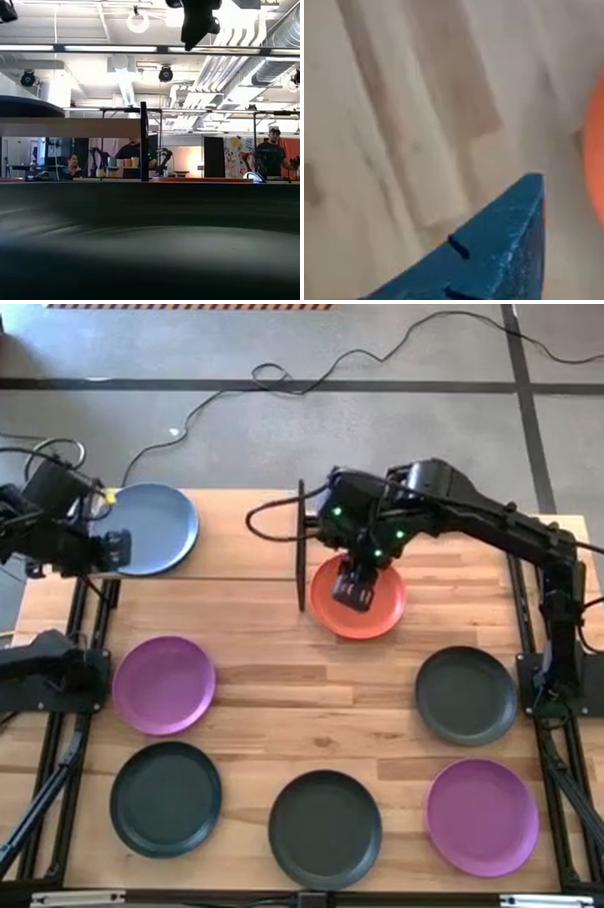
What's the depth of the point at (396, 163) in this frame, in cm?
40.4
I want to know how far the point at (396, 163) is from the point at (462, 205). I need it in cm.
5.8
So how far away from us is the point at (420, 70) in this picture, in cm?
39.3
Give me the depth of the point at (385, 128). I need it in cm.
40.4
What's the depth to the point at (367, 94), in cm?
40.5
